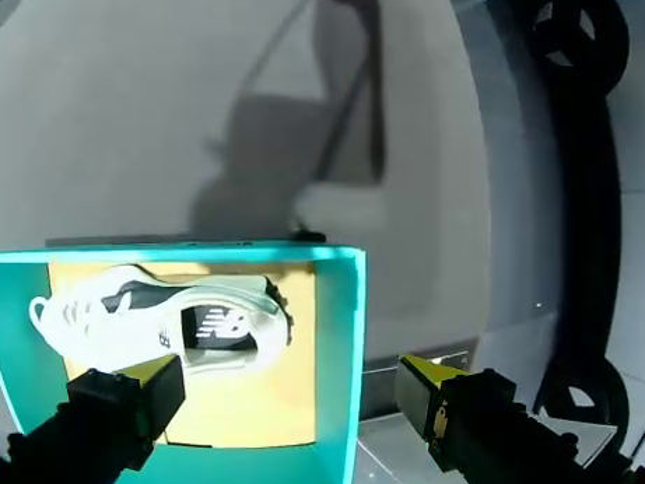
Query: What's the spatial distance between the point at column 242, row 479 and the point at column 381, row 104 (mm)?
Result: ~517 mm.
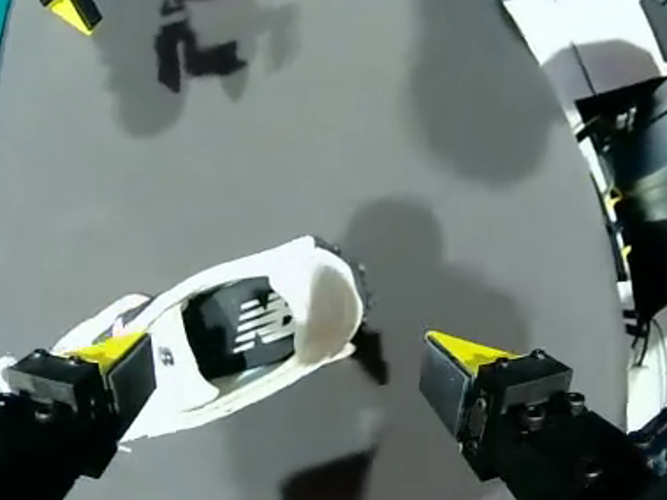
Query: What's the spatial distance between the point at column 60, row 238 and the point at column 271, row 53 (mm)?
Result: ~266 mm.
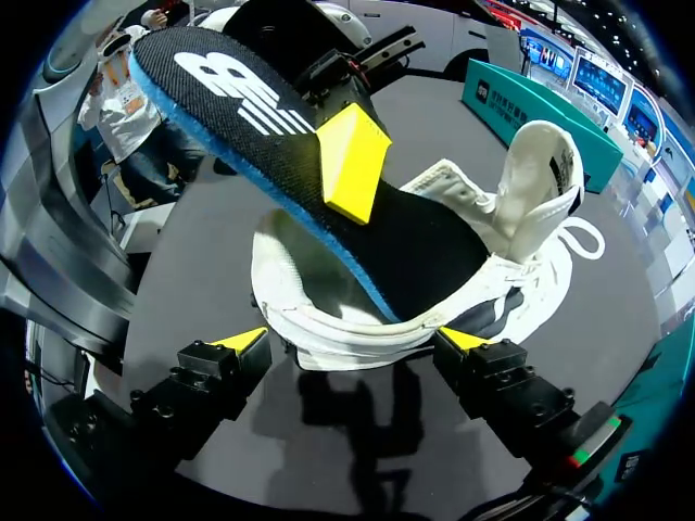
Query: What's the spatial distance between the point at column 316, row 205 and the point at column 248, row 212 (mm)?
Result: ~238 mm.
